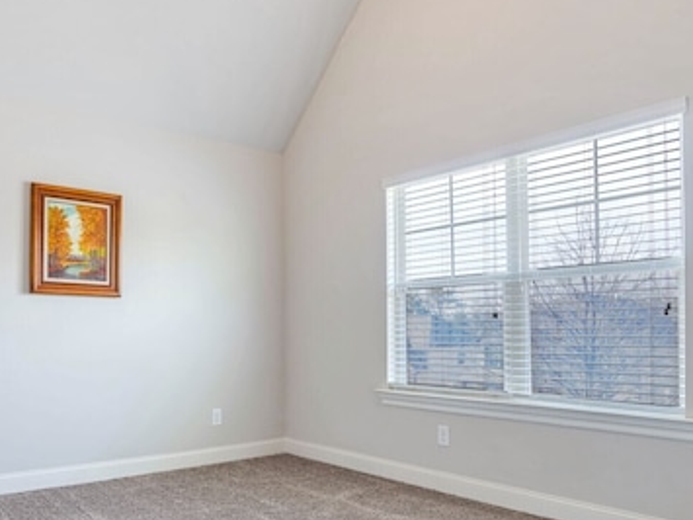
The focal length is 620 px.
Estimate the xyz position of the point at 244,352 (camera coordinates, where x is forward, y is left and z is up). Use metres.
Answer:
(4.68, 0.79, -0.71)

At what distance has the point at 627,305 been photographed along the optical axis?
316 cm

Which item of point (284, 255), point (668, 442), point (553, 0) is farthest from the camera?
point (284, 255)

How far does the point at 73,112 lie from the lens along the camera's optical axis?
390cm

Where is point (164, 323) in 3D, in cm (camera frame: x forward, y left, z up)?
(424, 129, -45)

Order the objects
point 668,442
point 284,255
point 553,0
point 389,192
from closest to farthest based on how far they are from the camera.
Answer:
point 668,442 → point 553,0 → point 389,192 → point 284,255

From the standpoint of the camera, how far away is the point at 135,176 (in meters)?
4.19

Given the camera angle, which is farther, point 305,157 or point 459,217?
point 305,157

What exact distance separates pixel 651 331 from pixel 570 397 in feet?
1.68

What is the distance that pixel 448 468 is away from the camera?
373 cm

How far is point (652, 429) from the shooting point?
2.97 m

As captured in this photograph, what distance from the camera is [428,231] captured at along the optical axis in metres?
4.03

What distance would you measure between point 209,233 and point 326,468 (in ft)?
6.24

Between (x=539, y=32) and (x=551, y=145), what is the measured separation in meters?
0.61

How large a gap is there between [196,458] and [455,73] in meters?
3.06

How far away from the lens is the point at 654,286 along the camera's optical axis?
10.1 feet

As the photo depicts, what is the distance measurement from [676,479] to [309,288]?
8.66ft

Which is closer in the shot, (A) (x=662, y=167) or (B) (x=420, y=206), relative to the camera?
(A) (x=662, y=167)

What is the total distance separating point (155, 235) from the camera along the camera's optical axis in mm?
4255

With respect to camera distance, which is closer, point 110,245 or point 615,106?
point 615,106

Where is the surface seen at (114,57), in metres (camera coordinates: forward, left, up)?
(3.82, 1.45, 1.25)

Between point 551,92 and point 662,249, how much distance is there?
3.25ft

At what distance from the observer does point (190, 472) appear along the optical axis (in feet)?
13.4
